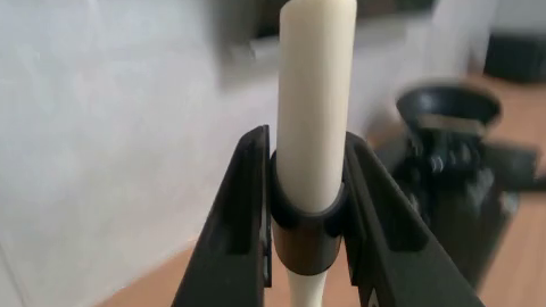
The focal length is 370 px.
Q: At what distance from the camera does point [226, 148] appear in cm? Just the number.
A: 80.8
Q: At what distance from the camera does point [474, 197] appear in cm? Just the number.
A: 81.1
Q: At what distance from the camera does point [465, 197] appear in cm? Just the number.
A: 81.0
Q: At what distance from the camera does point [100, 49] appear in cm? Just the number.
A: 54.3
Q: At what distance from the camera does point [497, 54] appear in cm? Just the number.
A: 162.3
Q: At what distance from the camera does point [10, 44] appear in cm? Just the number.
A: 45.8
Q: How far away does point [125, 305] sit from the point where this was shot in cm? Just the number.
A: 60.9
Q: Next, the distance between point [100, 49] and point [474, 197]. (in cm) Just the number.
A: 79.0
